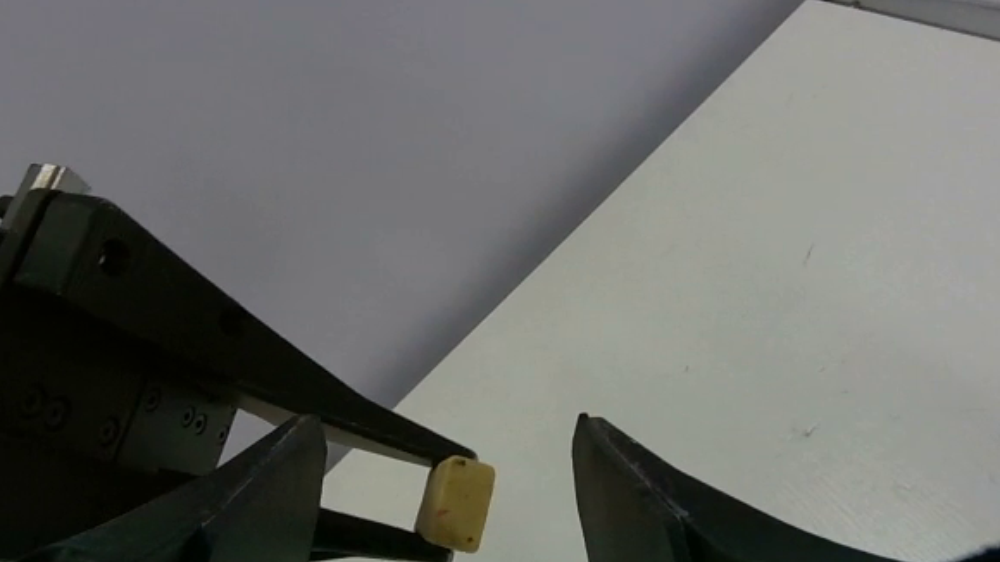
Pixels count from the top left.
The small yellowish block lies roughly 36mm from the fingertips.
